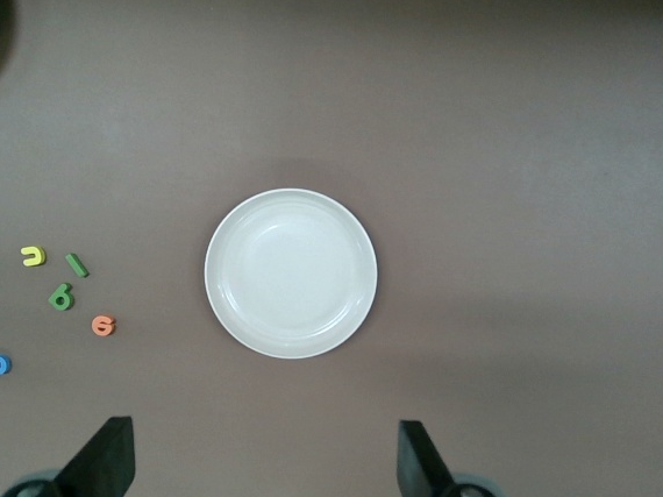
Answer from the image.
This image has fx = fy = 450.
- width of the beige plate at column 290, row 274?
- Best guess: 19.9 centimetres.
